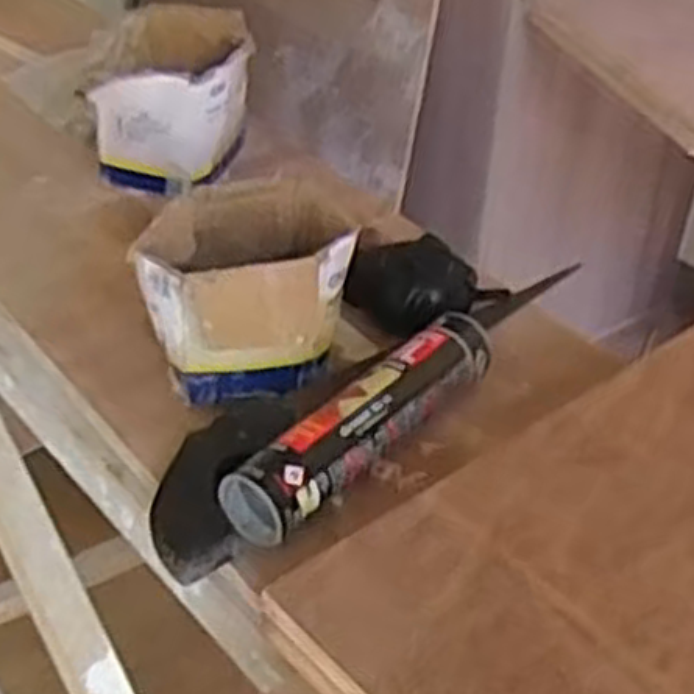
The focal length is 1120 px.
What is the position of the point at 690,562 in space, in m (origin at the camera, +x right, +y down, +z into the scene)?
(0.178, 0.113, 0.585)

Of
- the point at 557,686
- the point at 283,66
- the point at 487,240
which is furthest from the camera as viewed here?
the point at 487,240

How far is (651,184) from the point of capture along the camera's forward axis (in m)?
2.249

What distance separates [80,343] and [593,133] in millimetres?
1592

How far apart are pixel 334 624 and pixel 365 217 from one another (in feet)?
1.392

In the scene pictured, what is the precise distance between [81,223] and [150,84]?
122 mm

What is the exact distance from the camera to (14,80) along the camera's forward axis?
1052mm

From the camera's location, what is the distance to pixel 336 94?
74.64 inches

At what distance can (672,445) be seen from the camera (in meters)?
0.654

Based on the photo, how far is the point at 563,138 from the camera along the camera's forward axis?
2.192 m

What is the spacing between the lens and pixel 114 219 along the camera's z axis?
3.016ft

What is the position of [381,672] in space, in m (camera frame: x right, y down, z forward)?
(0.017, 0.156, 0.525)

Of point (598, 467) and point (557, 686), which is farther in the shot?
point (598, 467)

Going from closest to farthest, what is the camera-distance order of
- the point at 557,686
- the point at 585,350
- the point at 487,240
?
the point at 557,686 → the point at 585,350 → the point at 487,240

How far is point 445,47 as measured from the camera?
6.761ft

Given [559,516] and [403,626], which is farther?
[559,516]

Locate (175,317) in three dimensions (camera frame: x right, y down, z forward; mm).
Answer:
(-106, -18, 688)

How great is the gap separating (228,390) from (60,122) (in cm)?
43.2

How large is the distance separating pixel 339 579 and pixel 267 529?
85 mm

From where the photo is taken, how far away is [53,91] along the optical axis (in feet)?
3.372

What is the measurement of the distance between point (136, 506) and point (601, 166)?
1706 millimetres

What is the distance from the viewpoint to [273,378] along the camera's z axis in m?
0.720

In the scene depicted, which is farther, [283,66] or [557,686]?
[283,66]
